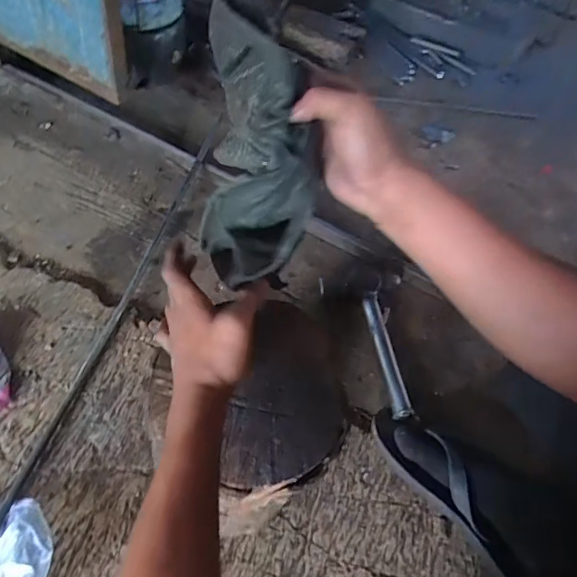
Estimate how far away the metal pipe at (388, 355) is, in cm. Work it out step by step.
Opposite edges: (365, 294), (404, 419)
Real span: about 18.9 cm
Apparent span = sqrt((404 - 365)^2 + (419 - 294)^2) = 131 px
Focal length: about 450 px
Depth = focal length * real span / apparent span = 450 * 18.9 / 131 = 64.9 cm
